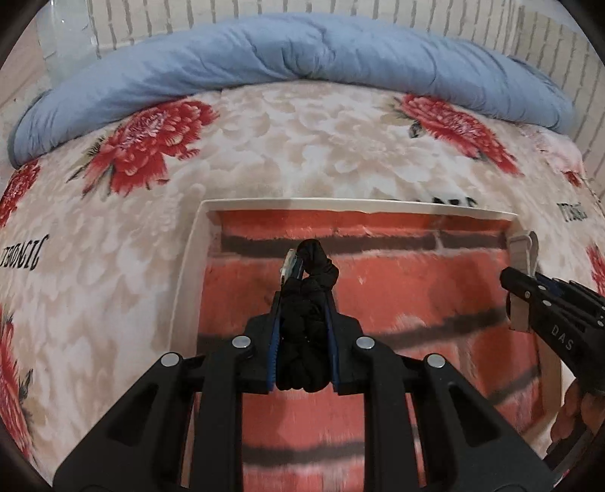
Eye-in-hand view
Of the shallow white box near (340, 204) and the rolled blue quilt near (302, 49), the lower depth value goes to the shallow white box.
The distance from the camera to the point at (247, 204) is 6.9 in.
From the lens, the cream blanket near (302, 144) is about 10.4 in away.
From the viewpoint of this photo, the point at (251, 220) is 7.3 in away.
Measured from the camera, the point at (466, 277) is 6.9 in away.
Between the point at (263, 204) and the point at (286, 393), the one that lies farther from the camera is the point at (263, 204).
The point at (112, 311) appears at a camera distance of 5.6 in.
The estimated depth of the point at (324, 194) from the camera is 8.6 in.
